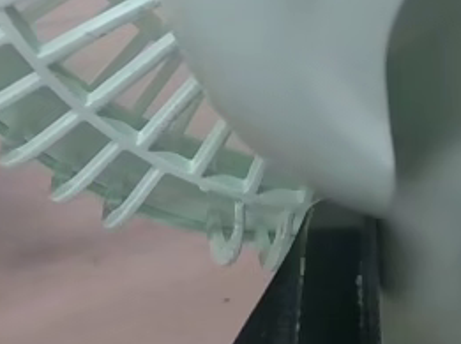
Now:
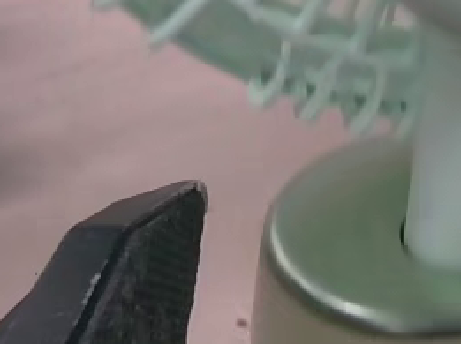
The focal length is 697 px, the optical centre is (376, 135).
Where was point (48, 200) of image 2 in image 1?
[64, 303]
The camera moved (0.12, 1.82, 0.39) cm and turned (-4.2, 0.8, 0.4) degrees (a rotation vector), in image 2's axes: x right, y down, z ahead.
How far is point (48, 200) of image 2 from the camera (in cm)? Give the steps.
In image 1: (64, 303)
Lens distortion: small
Corrected for the turn = (64, 303) rotated by (4.2, -0.8, -0.4) degrees = (58, 253)
Parallax in y = 253 - 200 = 53 px
Pixels from centre = 253 - 135 = 118 px
Depth = (focal length * move down - pixels from centre * move ahead) / parallax = (697 * 1.82 - 118 * 0.39) / 53 = (1268.54 - 46.02) / 53 = 1222.52 / 53 = 23.1 cm
